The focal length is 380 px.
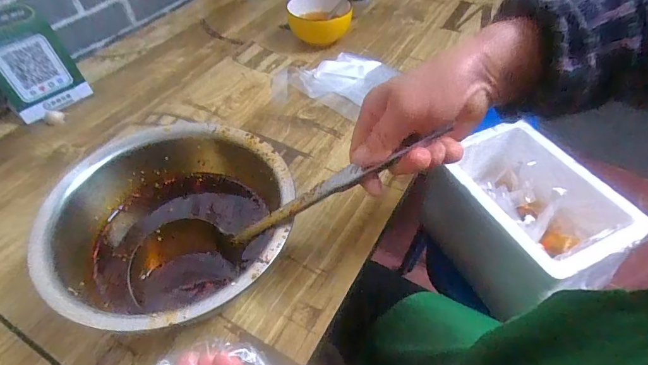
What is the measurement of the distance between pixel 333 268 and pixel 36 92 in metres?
0.487

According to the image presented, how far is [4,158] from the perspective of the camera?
50.4 cm

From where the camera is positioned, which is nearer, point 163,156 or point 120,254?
point 120,254

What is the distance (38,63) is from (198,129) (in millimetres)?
310

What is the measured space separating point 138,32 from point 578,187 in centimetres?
84.0

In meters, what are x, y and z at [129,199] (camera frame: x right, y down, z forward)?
(-0.212, 0.019, 0.419)

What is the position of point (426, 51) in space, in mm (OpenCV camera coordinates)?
(179, -229, 672)

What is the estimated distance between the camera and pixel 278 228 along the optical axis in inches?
13.02

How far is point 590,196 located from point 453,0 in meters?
0.478

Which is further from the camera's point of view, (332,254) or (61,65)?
(61,65)

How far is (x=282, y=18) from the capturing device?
74.5 cm

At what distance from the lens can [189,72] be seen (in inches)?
24.96

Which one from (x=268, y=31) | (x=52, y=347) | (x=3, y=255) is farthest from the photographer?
(x=268, y=31)

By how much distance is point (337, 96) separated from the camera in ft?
1.942

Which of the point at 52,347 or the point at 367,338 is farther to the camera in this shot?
the point at 367,338

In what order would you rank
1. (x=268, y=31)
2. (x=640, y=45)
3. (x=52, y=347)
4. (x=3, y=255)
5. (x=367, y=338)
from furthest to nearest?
(x=268, y=31) → (x=367, y=338) → (x=3, y=255) → (x=52, y=347) → (x=640, y=45)

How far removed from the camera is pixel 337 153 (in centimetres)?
50.7

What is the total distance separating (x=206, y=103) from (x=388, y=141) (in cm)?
38.7

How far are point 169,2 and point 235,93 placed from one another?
0.342m

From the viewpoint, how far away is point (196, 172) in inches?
17.24

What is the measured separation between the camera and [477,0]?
80.5cm

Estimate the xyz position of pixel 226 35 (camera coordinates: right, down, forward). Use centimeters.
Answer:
(-18.2, -27.5, 71.7)

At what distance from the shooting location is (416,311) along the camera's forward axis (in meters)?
0.562
